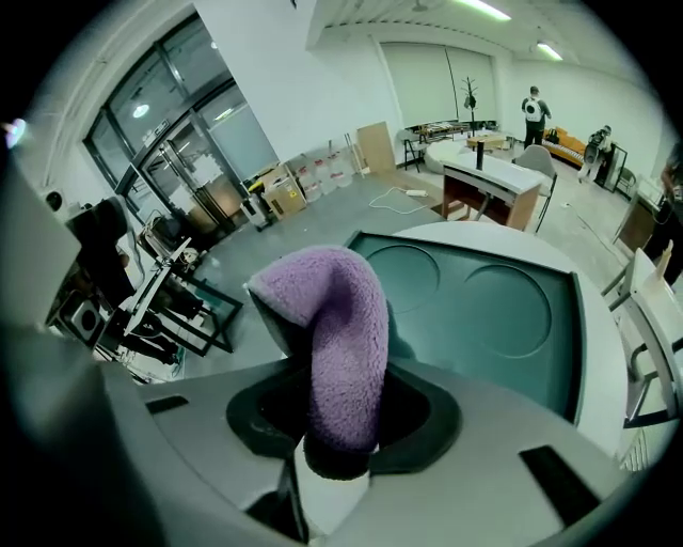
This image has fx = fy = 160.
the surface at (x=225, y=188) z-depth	249.5 cm.
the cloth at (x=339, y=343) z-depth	7.3 cm.
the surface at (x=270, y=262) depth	168.8 cm.
